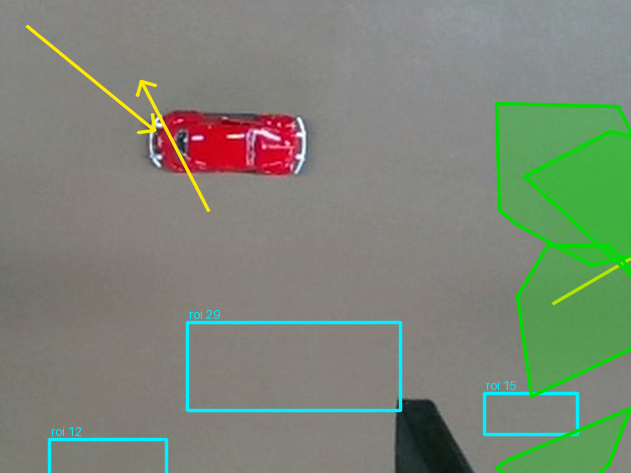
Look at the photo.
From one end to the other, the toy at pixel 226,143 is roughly 119 mm.
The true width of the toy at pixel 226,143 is 43 mm.
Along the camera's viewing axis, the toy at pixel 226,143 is 546 mm out.
